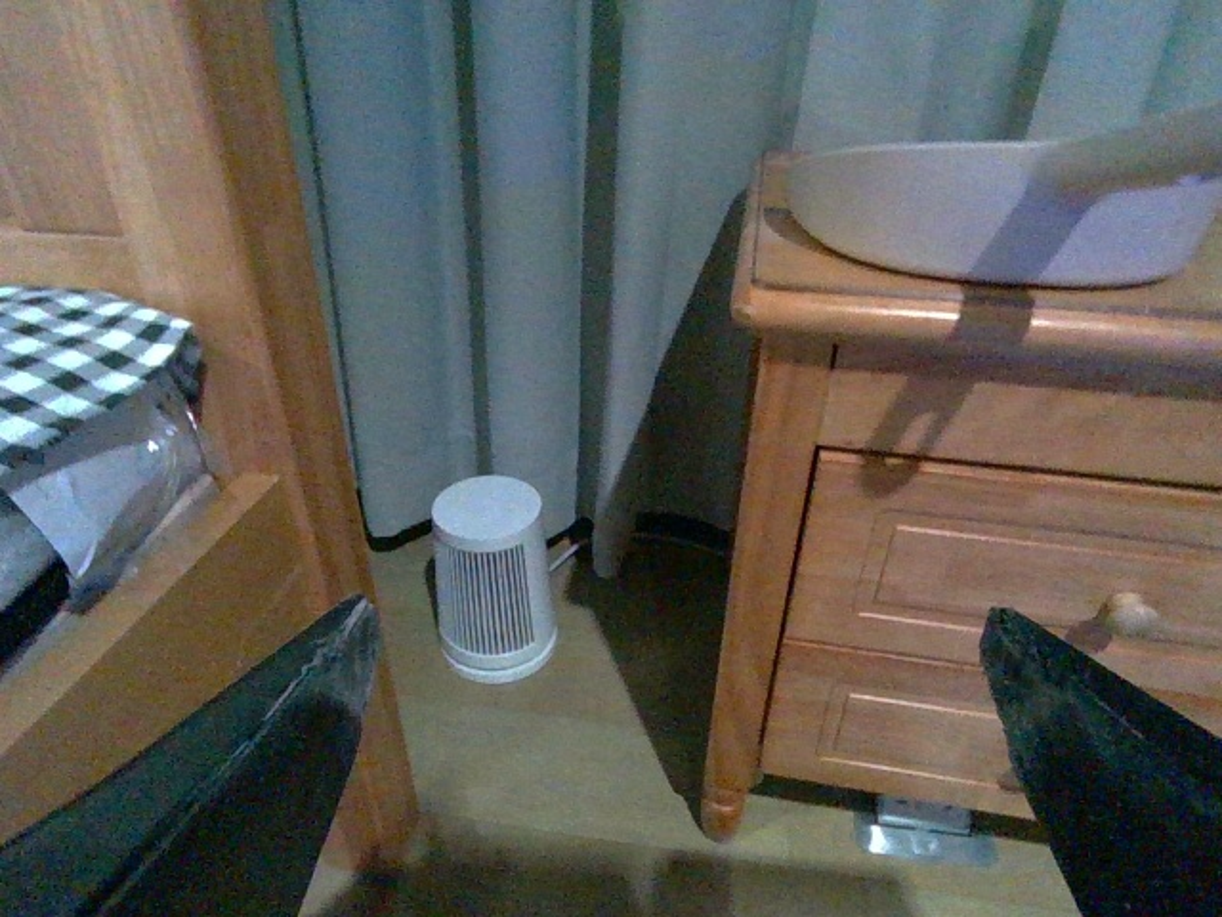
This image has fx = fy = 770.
What's the overall length of the small white ribbed canister at column 495, row 581 in inches? Return JSON.
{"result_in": 8.9}
What's the actual width across the small white ribbed canister at column 495, row 581 in inches? Return JSON.
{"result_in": 4.7}
What's the straight distance from the small white ribbed canister at column 495, row 581 over to the black-and-white checked pillow at column 86, row 356 in inches? Return JSON.
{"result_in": 19.4}
Which is farther away in this picture, the black-and-white checked pillow at column 86, row 356 or the small white ribbed canister at column 495, row 581? Return JSON.
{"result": "small white ribbed canister"}
